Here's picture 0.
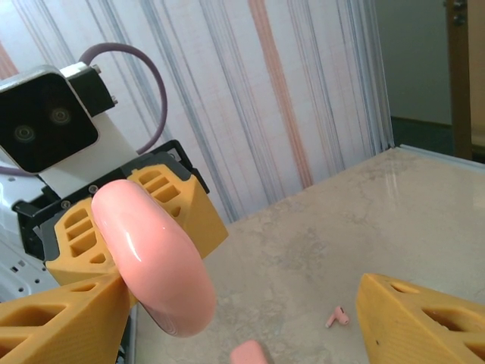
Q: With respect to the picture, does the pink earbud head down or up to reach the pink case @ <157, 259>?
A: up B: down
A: A: up
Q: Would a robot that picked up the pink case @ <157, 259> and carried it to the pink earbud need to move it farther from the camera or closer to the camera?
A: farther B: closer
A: A: farther
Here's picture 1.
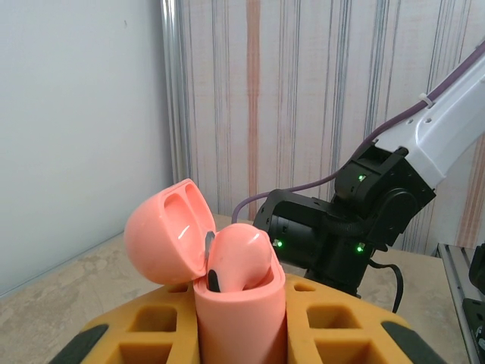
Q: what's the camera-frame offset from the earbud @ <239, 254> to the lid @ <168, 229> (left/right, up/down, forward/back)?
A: left: 1.6 cm / up: 0.6 cm / back: 0.3 cm
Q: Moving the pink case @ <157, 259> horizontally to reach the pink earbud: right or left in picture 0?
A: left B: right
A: B: right
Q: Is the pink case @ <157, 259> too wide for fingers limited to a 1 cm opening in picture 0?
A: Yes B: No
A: A: Yes
